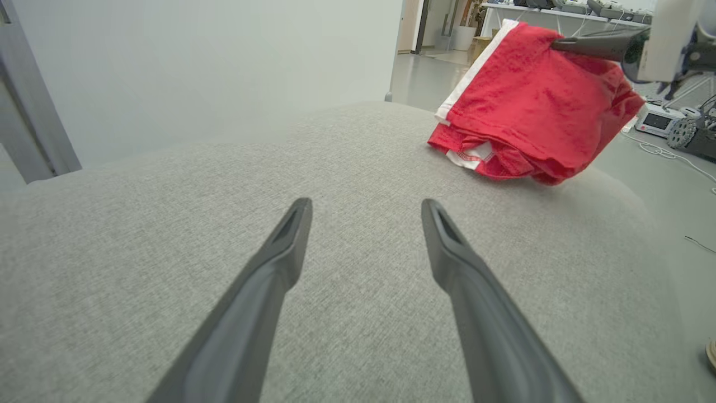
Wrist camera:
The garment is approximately 15.3 cm in width.
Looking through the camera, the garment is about 26.8 cm away.
